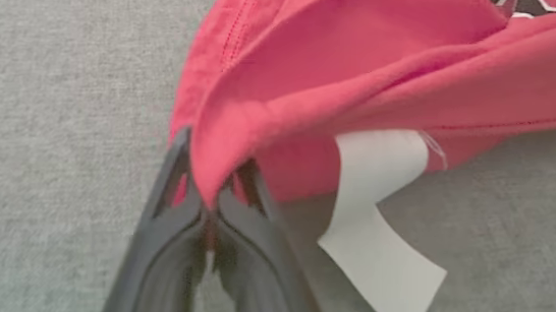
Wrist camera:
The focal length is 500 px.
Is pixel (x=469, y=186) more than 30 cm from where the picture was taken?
no
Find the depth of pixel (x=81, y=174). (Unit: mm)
142 mm
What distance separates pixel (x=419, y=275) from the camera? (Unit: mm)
145 mm
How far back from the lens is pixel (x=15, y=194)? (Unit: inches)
5 in
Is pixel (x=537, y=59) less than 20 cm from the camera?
yes
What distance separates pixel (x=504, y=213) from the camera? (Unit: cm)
17 cm
